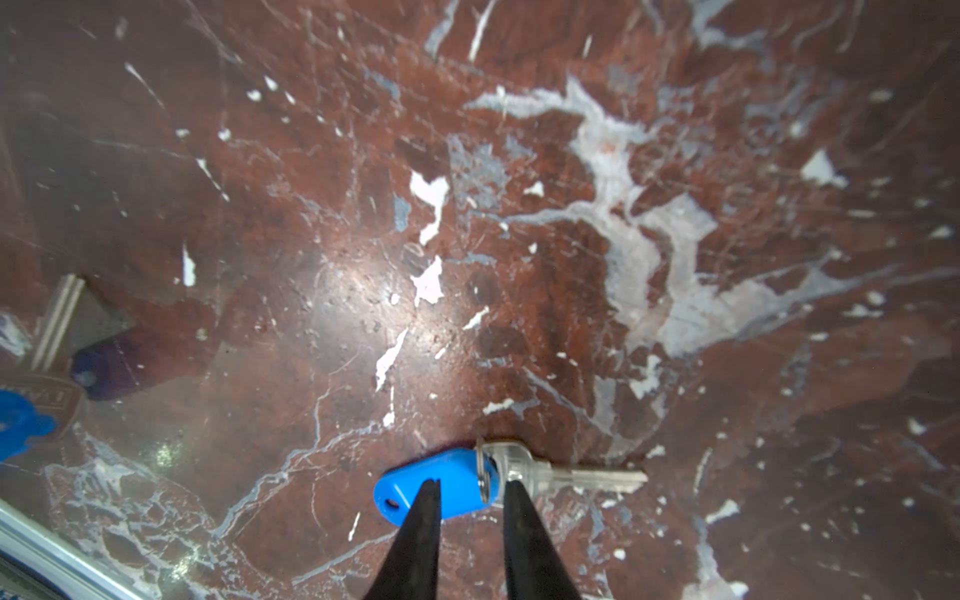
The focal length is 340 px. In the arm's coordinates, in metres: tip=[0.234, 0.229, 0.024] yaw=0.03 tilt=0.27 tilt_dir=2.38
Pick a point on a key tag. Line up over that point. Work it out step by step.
Key tag: at (461, 467)
Where the gripper would land: (479, 459)
Gap right in the image ≈ -0.005 m
Gap up in the image ≈ -0.003 m
Image right, in the arm's axes = (cos(yaw), sin(yaw)) = (cos(0.03), sin(0.03)) = (1.000, 0.030)
Image up, in the arm's axes = (-sin(yaw), cos(yaw)) = (-0.030, 1.000)
Move = gap right · image right + gap up · image up = -0.005 · (1.000, 0.030) + (-0.003) · (-0.030, 1.000) = (-0.005, -0.003) m
Goal = tip + move = (0.234, 0.229) + (-0.005, -0.003) = (0.229, 0.226) m
Length of the move = √((-0.005)² + (-0.003)²) = 0.006 m
Already lined up (within 0.02 m)? 0.006 < 0.02, so yes
